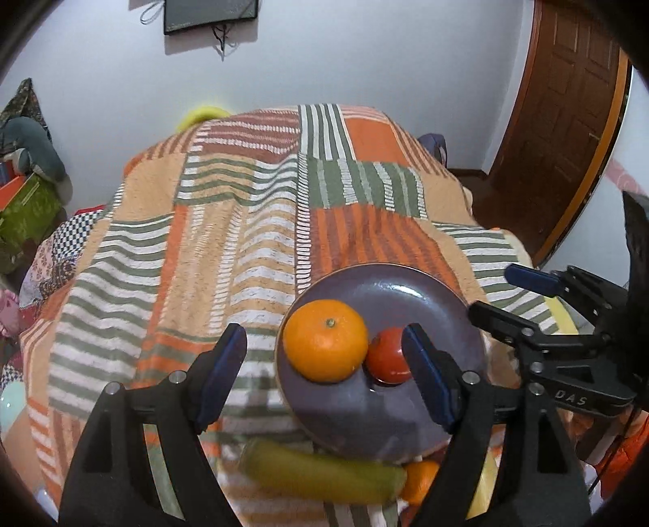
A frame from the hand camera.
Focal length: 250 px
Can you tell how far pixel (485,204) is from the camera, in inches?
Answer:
62.8
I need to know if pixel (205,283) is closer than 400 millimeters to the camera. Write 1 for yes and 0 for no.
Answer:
1
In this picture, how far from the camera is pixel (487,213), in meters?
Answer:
1.517
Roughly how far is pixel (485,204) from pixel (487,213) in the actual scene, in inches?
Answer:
5.3
